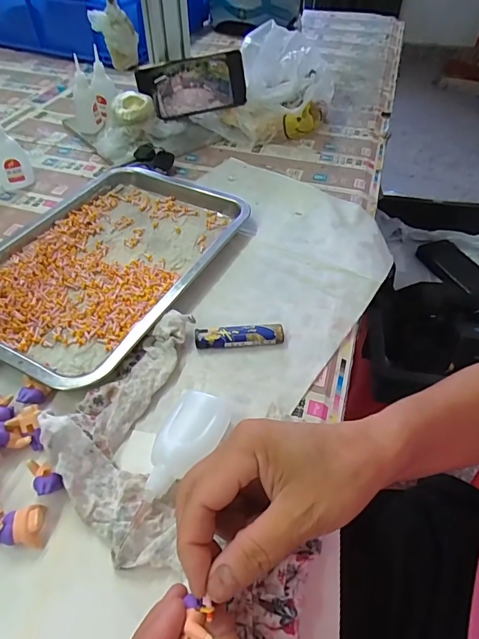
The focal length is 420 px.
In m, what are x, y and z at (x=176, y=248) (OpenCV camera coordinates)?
(-0.071, -0.082, 0.479)

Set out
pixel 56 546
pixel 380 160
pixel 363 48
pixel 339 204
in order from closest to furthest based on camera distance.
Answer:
1. pixel 56 546
2. pixel 339 204
3. pixel 380 160
4. pixel 363 48

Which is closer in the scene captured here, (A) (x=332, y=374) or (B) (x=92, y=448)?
(B) (x=92, y=448)

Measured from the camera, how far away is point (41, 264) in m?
0.444

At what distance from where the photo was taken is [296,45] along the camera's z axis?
26.26 inches

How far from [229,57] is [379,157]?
0.903 feet

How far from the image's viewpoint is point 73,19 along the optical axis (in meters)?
0.854

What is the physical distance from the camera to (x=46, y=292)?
1.372 ft

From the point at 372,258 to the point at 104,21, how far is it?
0.445m

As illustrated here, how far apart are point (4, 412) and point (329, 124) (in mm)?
637

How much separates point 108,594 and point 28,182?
50.5 cm

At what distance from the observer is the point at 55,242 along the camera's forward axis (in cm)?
46.5

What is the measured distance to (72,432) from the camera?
290 mm

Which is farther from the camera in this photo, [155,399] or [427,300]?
[427,300]

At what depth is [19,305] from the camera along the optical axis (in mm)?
400

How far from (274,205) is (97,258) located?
22.8 cm

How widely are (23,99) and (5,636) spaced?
2.670 feet

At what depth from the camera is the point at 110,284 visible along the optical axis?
42.9cm

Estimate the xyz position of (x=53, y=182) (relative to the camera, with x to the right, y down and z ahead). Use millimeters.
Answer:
(-255, -187, 573)

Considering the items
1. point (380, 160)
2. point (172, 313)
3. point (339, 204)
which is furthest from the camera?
point (380, 160)

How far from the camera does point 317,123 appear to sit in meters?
0.680

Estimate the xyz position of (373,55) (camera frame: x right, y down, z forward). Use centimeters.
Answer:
(29.3, -57.9, 91.9)

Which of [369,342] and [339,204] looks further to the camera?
[369,342]
